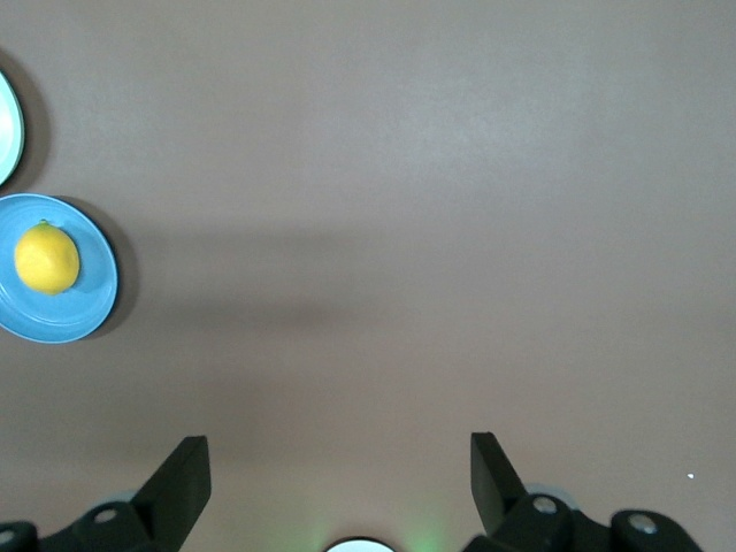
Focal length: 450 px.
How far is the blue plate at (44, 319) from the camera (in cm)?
60.5
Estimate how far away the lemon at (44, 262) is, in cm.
52.7
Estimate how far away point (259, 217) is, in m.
0.572
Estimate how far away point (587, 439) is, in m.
0.629
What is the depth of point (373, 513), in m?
0.666
